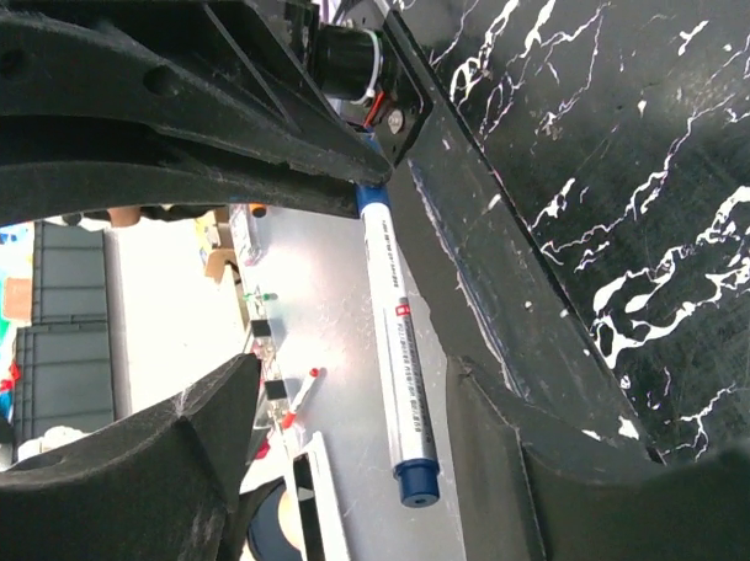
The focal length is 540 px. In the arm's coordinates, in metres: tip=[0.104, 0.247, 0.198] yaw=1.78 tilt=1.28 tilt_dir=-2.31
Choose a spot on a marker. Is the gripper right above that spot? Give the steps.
Marker: at (413, 449)
Going straight down, the gripper lands at: (723, 341)
Error right in the picture ≈ 0.034 m (as if seen from straight overhead; perspective puts the point's pixel left of the landing spot)
Error up in the picture ≈ -0.016 m
Picture right, in the arm's axes = (cos(yaw), sin(yaw)) = (cos(1.78), sin(1.78)) = (-0.208, 0.978)
Picture up, in the arm's axes = (-sin(yaw), cos(yaw)) = (-0.978, -0.208)
Move = error right × picture right + error up × picture up = 0.034 × (-0.208, 0.978) + (-0.016) × (-0.978, -0.208) = (0.009, 0.037) m
Goal = tip + move = (0.104, 0.247) + (0.009, 0.037) = (0.113, 0.284) m
Length of the move = √(0.009² + 0.037²) = 0.038 m
Lined up (within 0.02 m)? 0.038 ≥ 0.02, so no
